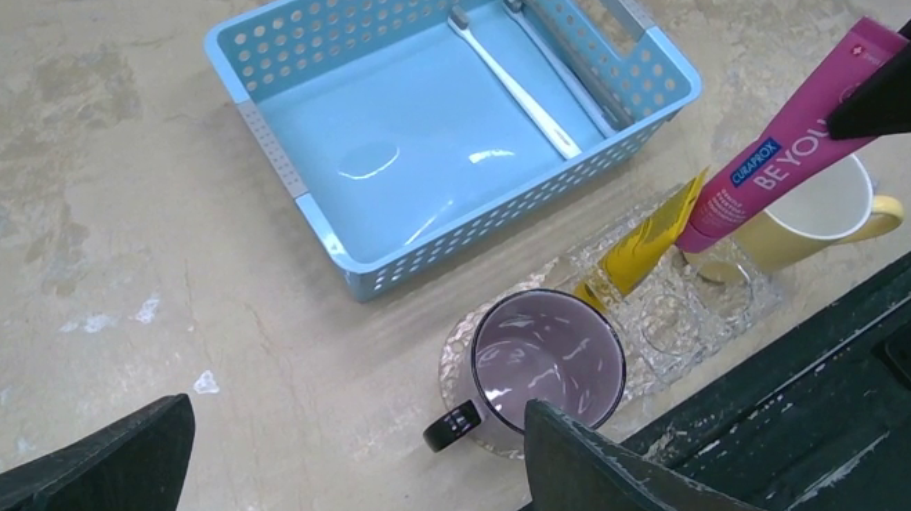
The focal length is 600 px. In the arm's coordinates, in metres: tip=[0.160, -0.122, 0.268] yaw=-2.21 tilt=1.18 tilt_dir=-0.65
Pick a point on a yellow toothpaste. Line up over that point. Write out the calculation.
Yellow toothpaste: at (633, 256)
Spot straight below the gripper: (354, 482)
Error right in the picture ≈ 0.157 m
Error up in the picture ≈ 0.121 m
Picture right, in the arm's axes = (cos(yaw), sin(yaw)) = (cos(-2.21), sin(-2.21)) = (-0.597, -0.803)
Picture up, in the arm's axes = (-sin(yaw), cos(yaw)) = (0.803, -0.597)
Move = error right × picture right + error up × picture up = 0.157 × (-0.597, -0.803) + 0.121 × (0.803, -0.597) = (0.003, -0.198) m
Goal = tip + move = (0.160, -0.122) + (0.003, -0.198) = (0.163, -0.320) m
Length of the move = √(0.003² + (-0.198)²) = 0.198 m
Lined up to begin with (within 0.02 m)? 0.198 ≥ 0.02, so no
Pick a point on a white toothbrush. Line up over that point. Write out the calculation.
White toothbrush: at (560, 138)
Spot straight below the gripper: (354, 482)
Error right in the picture ≈ 0.160 m
Error up in the picture ≈ 0.271 m
Picture right, in the arm's axes = (cos(yaw), sin(yaw)) = (cos(-2.21), sin(-2.21)) = (-0.597, -0.803)
Picture up, in the arm's axes = (-sin(yaw), cos(yaw)) = (0.803, -0.597)
Move = error right × picture right + error up × picture up = 0.160 × (-0.597, -0.803) + 0.271 × (0.803, -0.597) = (0.122, -0.290) m
Goal = tip + move = (0.160, -0.122) + (0.122, -0.290) = (0.282, -0.412) m
Length of the move = √(0.122² + (-0.290)²) = 0.315 m
Lined up to begin with (within 0.02 m)? 0.315 ≥ 0.02, so no
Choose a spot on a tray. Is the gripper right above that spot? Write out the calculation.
Tray: at (414, 159)
Spot straight below the gripper: (354, 482)
Error right in the picture ≈ 0.040 m
Error up in the picture ≈ 0.249 m
Picture right, in the arm's axes = (cos(yaw), sin(yaw)) = (cos(-2.21), sin(-2.21)) = (-0.597, -0.803)
Picture up, in the arm's axes = (-sin(yaw), cos(yaw)) = (0.803, -0.597)
Move = error right × picture right + error up × picture up = 0.040 × (-0.597, -0.803) + 0.249 × (0.803, -0.597) = (0.176, -0.181) m
Goal = tip + move = (0.160, -0.122) + (0.176, -0.181) = (0.336, -0.303) m
Length of the move = √(0.176² + (-0.181)²) = 0.252 m
Lined up (within 0.02 m)? 0.252 ≥ 0.02, so no
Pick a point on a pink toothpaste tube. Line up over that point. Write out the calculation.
Pink toothpaste tube: at (795, 149)
Spot straight below the gripper: (354, 482)
Error right in the picture ≈ 0.195 m
Error up in the picture ≈ 0.134 m
Picture right, in the arm's axes = (cos(yaw), sin(yaw)) = (cos(-2.21), sin(-2.21)) = (-0.597, -0.803)
Picture up, in the arm's axes = (-sin(yaw), cos(yaw)) = (0.803, -0.597)
Move = error right × picture right + error up × picture up = 0.195 × (-0.597, -0.803) + 0.134 × (0.803, -0.597) = (-0.009, -0.237) m
Goal = tip + move = (0.160, -0.122) + (-0.009, -0.237) = (0.151, -0.359) m
Length of the move = √((-0.009)² + (-0.237)²) = 0.237 m
Lined up to begin with (within 0.02 m)? 0.237 ≥ 0.02, so no
